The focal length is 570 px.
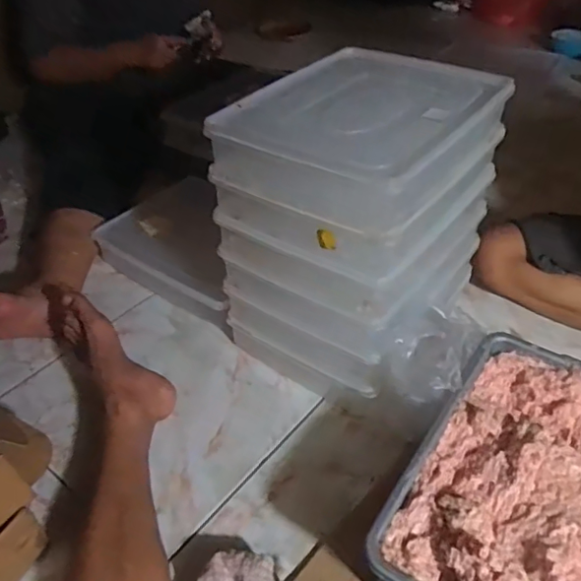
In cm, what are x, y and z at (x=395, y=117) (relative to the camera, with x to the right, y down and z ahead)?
(13.7, -22.6, 74.2)

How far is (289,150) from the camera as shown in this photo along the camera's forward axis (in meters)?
0.680

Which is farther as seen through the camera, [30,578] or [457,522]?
[30,578]

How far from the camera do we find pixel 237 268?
0.813 metres

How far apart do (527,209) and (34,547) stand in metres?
1.154

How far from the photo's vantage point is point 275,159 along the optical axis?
0.669m

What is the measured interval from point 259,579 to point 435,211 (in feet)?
1.550

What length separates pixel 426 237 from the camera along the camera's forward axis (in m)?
0.719

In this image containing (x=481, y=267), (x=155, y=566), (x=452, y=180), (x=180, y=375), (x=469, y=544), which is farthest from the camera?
(x=481, y=267)

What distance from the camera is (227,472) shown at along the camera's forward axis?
76.4 centimetres

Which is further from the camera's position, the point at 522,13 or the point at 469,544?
the point at 522,13

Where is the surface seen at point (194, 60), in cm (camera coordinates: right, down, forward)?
(-22.8, -54.6, 134.9)

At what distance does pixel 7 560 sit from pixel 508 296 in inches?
32.84

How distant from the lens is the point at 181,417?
32.65 inches

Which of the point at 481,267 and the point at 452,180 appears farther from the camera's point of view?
the point at 481,267

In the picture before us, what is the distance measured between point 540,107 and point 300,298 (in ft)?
4.274

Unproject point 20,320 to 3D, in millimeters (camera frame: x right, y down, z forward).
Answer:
(-418, 46, 880)

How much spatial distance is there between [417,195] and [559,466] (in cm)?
33.8

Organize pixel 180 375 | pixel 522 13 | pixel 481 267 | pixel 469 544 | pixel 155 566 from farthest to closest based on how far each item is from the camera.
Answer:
pixel 522 13 > pixel 481 267 > pixel 180 375 > pixel 155 566 > pixel 469 544

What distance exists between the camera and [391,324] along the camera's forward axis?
0.731 metres

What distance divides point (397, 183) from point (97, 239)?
0.686 m

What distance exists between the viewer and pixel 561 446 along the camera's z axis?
629 millimetres

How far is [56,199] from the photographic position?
1.223 m
